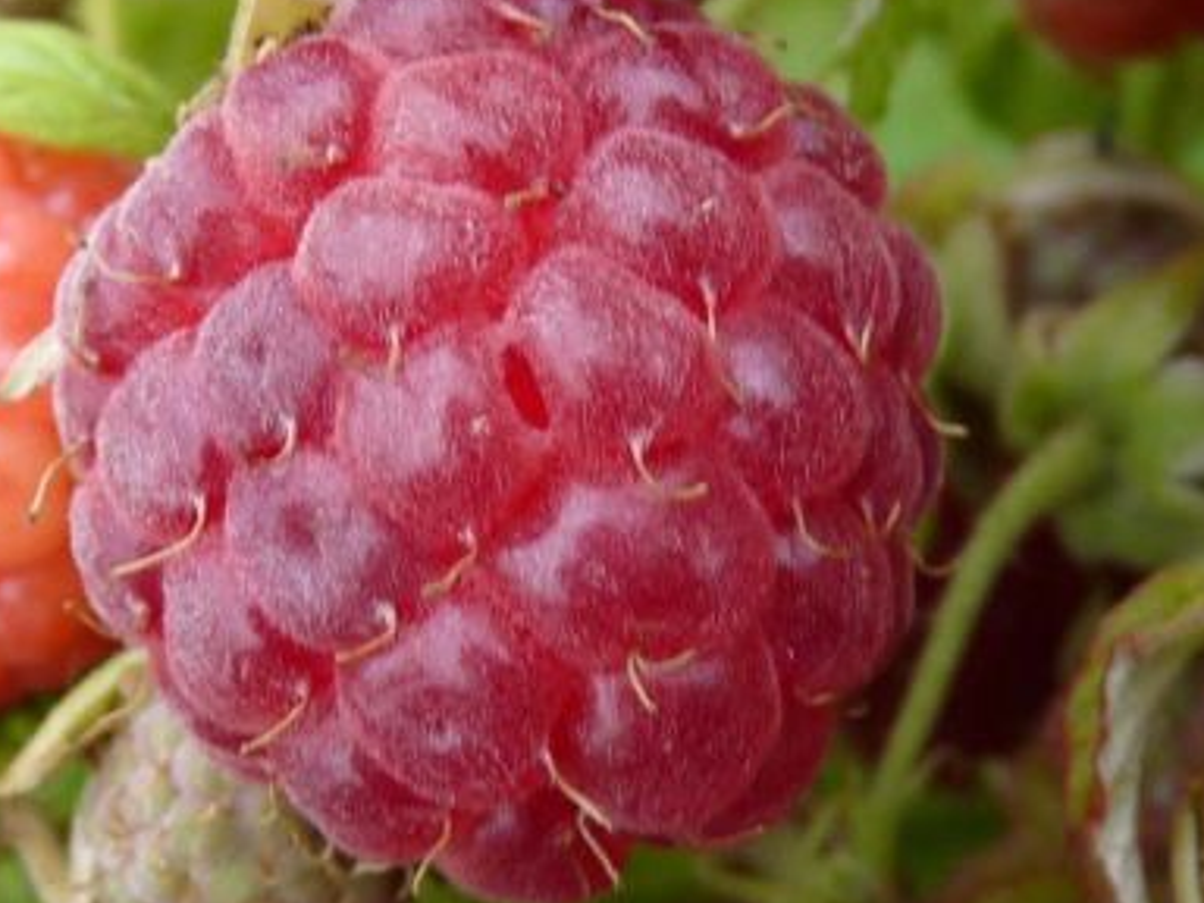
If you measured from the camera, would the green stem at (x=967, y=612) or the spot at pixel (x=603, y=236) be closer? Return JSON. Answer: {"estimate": "spot at pixel (x=603, y=236)"}
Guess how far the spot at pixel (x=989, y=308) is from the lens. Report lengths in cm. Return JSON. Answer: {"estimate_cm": 13.2}
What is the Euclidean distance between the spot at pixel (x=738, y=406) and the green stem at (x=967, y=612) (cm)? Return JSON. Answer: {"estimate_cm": 2.3}
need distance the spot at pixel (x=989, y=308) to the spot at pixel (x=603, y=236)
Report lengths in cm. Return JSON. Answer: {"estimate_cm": 3.0}
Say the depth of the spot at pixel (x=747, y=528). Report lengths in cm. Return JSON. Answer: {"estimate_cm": 10.2}
